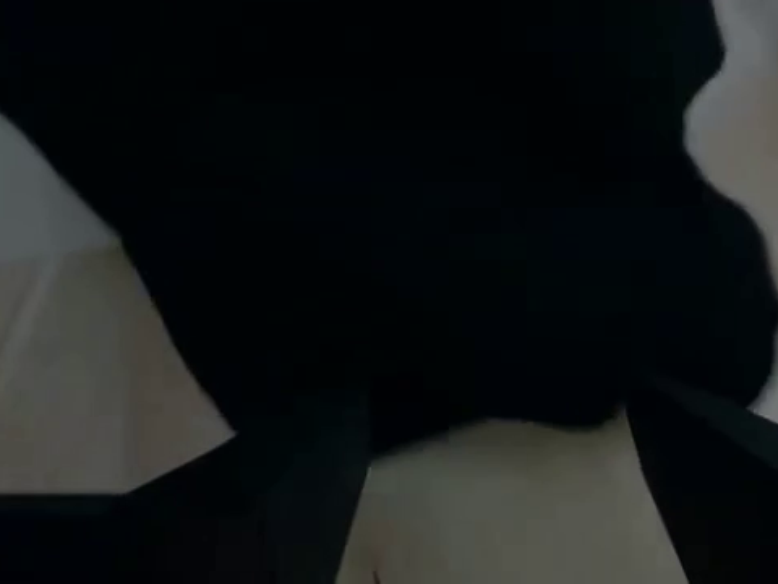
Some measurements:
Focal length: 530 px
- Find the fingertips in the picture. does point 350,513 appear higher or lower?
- Lower.
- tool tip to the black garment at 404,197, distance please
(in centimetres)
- 6.5 centimetres.
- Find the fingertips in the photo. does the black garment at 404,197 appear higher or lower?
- Higher.
